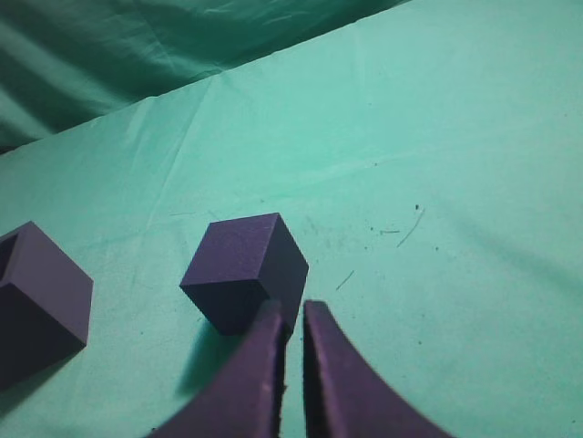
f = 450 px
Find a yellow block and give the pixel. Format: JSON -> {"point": null}
